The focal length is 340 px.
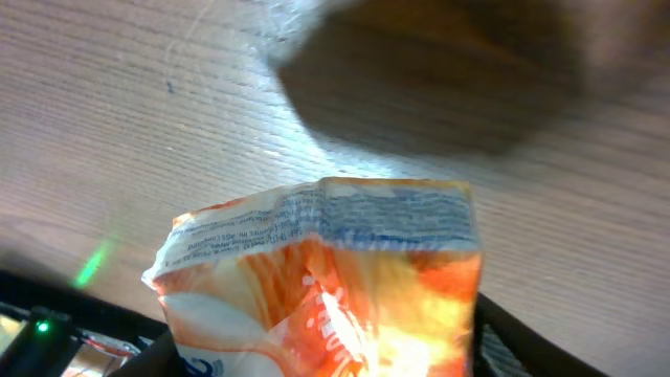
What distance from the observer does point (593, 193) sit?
0.096m

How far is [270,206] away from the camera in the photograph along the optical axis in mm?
74

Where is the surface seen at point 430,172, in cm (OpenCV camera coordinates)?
(3.1, -0.5, 10.6)

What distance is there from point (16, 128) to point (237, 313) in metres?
0.158

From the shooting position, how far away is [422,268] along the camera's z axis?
61mm

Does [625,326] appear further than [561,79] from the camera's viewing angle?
Yes

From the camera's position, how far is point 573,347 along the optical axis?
0.170 meters

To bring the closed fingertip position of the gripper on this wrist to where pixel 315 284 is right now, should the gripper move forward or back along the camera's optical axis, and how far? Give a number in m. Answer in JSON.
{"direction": "back", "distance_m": 0.026}

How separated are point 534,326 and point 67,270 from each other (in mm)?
382

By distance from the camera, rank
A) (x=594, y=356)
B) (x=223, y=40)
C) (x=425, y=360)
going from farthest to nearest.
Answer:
(x=594, y=356) → (x=223, y=40) → (x=425, y=360)

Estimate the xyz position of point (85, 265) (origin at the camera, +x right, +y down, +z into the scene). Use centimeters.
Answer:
(-21.2, 6.7, 28.9)

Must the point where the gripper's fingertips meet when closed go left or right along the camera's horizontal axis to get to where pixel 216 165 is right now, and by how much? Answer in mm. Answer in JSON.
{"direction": "left", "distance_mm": 45}

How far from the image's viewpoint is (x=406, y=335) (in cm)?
6.6

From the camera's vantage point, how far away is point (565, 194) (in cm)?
9.9

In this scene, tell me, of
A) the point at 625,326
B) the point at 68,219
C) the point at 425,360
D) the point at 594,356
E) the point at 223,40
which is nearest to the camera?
the point at 425,360

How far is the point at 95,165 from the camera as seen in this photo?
15.7 centimetres

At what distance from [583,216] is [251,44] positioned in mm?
110

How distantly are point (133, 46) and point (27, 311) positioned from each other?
460 millimetres

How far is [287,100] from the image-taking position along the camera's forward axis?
0.099m

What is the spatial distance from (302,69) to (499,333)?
0.252 feet

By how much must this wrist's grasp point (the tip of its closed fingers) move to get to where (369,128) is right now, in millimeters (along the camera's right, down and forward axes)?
(11, -52, 4)

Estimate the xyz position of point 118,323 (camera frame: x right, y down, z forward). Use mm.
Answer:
(-249, 159, 394)

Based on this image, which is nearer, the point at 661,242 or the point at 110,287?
the point at 661,242

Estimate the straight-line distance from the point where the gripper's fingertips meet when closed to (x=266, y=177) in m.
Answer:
0.058

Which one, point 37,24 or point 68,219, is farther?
point 68,219

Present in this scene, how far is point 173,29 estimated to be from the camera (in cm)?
9.1
